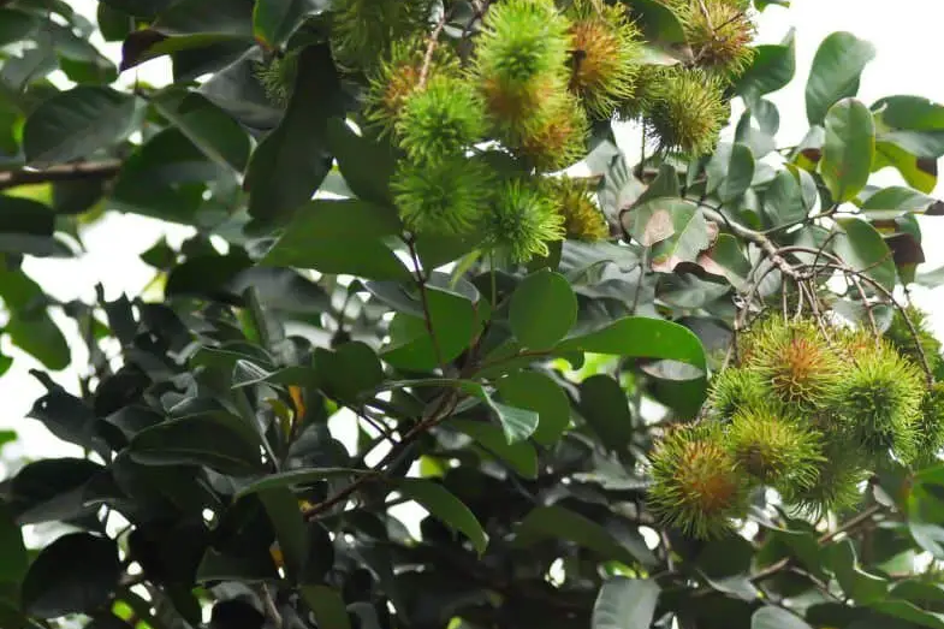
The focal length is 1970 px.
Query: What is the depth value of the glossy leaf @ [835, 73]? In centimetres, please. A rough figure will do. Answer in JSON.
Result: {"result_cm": 132}
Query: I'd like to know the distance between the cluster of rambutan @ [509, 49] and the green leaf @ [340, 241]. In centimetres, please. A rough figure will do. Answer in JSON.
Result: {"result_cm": 16}
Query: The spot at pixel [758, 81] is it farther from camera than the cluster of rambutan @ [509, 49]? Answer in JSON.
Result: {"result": true}
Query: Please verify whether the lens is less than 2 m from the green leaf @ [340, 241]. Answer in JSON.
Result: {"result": true}
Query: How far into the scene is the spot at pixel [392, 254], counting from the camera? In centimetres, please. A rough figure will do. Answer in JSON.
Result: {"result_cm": 106}
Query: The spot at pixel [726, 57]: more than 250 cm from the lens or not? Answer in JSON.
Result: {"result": false}
